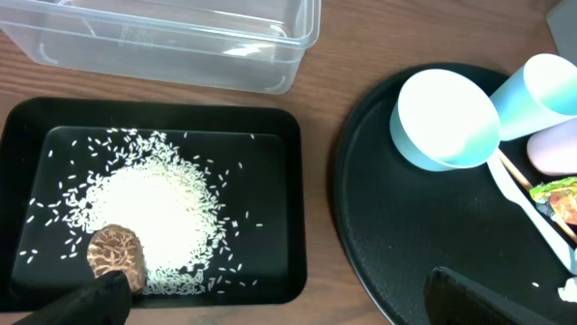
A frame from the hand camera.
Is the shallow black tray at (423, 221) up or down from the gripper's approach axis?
down
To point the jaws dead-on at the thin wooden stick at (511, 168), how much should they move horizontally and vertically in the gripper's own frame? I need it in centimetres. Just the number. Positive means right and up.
(28.0, -8.6)
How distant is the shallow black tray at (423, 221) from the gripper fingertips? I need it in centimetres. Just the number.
29.4
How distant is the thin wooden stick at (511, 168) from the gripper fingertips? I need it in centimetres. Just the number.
39.8
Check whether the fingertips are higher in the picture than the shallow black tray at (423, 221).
no
